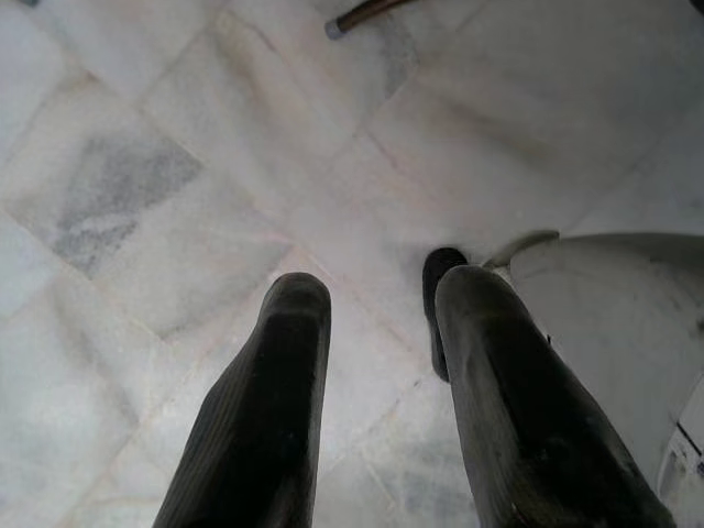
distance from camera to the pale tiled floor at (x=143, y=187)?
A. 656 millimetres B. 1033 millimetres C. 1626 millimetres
A
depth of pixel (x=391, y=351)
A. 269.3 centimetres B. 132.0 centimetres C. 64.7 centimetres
C
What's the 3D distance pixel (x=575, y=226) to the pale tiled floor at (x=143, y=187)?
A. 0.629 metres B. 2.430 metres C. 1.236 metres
A
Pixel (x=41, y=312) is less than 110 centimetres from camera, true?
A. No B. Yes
B
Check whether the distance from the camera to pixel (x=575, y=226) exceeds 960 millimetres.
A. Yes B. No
B
